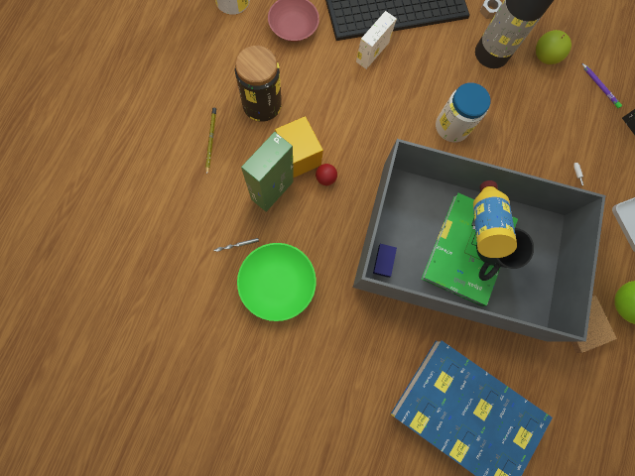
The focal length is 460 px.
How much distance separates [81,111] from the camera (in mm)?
923

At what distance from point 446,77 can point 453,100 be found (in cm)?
16.2

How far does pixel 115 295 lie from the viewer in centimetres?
84.6

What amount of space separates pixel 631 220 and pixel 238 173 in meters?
0.795

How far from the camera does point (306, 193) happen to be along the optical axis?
0.906m

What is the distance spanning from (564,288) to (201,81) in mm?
818

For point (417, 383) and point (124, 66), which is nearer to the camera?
point (417, 383)

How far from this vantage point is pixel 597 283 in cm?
89.3

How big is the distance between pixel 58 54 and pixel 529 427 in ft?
3.811

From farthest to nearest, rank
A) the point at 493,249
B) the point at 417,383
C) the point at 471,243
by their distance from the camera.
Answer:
the point at 471,243
the point at 417,383
the point at 493,249

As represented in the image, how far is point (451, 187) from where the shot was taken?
3.019 ft

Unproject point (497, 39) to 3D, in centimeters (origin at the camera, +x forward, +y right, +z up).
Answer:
(90.9, 35.8, 39.5)

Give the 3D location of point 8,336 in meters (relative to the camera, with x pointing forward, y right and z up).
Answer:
(0.821, -0.555, -0.177)

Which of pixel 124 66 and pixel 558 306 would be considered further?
pixel 124 66

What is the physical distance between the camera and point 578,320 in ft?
2.538

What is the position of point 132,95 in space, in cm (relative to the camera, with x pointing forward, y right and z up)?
(93.6, -37.8, 29.1)

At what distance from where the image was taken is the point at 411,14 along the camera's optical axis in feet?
3.246

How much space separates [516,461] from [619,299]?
352 mm

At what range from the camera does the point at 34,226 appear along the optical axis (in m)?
0.867

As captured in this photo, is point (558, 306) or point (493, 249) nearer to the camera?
point (493, 249)

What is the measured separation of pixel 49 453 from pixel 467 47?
3.713ft

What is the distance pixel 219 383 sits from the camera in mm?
820

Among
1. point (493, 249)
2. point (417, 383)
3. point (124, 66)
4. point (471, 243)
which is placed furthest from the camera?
point (124, 66)
